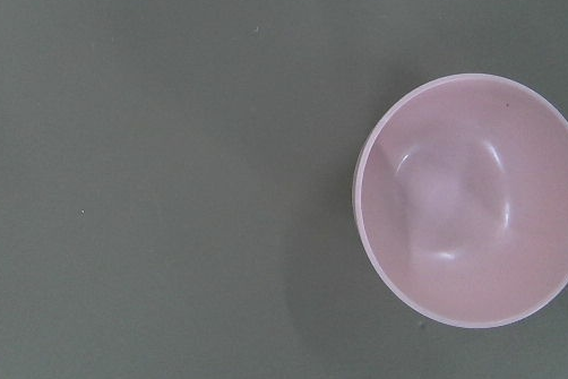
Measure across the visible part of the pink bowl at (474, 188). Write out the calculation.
True size: about 13.6 cm
Edge pixels: (419, 89), (530, 312)
Size in pixels = sqrt((530 - 419)^2 + (312 - 89)^2) = 249 px
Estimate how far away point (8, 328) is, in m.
0.30
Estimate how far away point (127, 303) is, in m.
0.31
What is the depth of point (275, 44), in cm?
32.8
